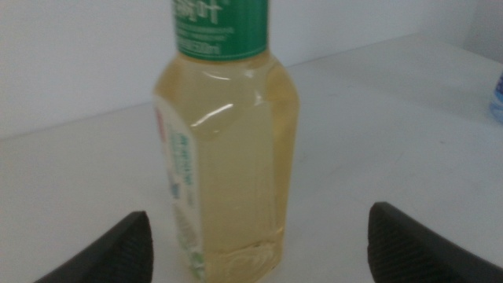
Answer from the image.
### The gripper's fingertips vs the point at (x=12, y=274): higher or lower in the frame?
Higher.

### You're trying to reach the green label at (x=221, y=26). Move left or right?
left

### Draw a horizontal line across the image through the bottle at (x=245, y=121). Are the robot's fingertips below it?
Yes.

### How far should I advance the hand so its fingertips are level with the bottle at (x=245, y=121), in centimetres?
8.6

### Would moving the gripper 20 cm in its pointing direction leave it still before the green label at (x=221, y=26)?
No.

